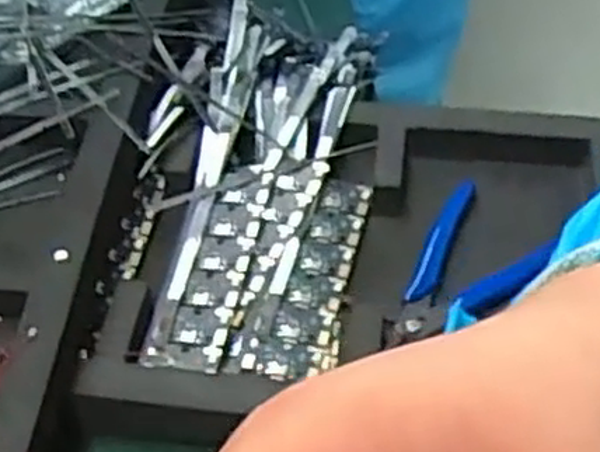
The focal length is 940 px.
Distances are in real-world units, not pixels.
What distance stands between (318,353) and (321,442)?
27.6 cm

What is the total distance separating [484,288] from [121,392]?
0.182 m

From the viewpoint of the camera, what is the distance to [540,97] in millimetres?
2220

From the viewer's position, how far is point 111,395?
0.407 metres

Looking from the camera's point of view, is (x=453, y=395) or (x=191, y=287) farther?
(x=191, y=287)

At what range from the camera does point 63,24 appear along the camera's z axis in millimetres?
540

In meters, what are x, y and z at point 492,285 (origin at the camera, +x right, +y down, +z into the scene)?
(0.094, 0.029, 0.464)

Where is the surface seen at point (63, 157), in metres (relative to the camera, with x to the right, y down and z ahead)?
(-0.122, -0.035, 0.486)

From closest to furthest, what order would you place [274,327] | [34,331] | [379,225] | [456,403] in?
[456,403] → [34,331] → [274,327] → [379,225]

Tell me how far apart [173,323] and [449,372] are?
0.942 feet

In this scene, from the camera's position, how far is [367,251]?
494 millimetres

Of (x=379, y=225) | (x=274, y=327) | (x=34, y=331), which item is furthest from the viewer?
(x=379, y=225)

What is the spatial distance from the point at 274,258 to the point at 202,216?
4.6 cm

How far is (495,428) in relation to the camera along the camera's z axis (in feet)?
0.562

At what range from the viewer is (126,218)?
0.496m

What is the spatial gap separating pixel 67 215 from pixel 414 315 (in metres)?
0.172

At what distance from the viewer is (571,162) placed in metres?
0.531

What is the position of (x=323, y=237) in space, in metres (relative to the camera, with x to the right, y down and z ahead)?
(0.012, 0.006, 0.491)

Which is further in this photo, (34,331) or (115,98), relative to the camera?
(115,98)

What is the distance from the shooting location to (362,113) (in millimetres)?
541

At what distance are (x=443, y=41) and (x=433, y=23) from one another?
0.050 m

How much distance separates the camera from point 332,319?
455 mm
